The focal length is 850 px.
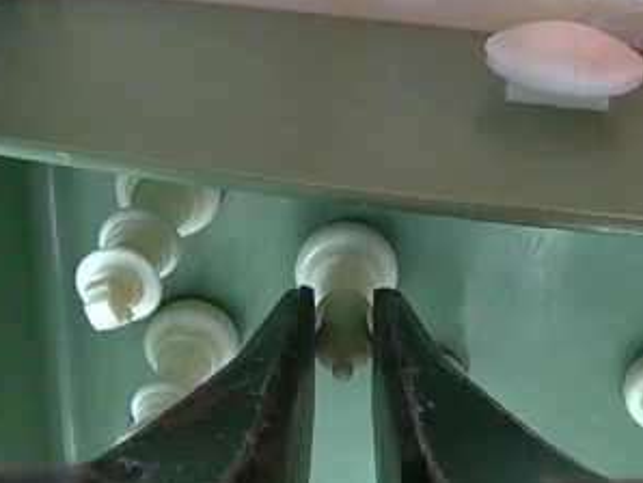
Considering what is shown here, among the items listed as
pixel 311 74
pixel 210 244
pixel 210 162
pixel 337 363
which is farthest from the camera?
pixel 210 244

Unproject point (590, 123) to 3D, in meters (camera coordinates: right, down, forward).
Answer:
(0.036, -0.016, 0.110)

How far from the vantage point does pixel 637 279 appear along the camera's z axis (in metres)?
0.17

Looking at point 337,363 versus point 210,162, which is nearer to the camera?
point 210,162

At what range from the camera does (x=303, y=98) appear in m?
0.11

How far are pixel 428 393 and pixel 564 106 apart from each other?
45mm

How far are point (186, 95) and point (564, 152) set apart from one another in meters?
0.05

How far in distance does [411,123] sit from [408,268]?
66 millimetres

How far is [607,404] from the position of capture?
0.18 metres

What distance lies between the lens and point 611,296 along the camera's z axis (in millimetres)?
167

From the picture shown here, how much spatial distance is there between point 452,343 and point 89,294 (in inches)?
3.15

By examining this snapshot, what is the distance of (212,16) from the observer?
14.1cm

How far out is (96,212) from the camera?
16.8 centimetres

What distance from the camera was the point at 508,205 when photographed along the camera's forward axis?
88 millimetres

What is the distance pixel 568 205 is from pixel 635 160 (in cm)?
1.8

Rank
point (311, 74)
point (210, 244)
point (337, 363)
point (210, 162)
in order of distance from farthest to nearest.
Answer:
point (210, 244) > point (337, 363) > point (311, 74) > point (210, 162)

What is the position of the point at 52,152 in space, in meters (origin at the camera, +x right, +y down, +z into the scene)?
(-0.028, -0.009, 0.089)

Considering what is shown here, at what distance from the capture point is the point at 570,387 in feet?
0.59

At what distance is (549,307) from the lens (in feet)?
0.56

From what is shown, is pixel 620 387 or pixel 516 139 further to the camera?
pixel 620 387

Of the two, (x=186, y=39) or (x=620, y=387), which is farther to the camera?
(x=620, y=387)

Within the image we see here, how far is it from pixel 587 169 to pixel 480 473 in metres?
0.04

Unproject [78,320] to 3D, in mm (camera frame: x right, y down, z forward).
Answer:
(-50, 16, 180)
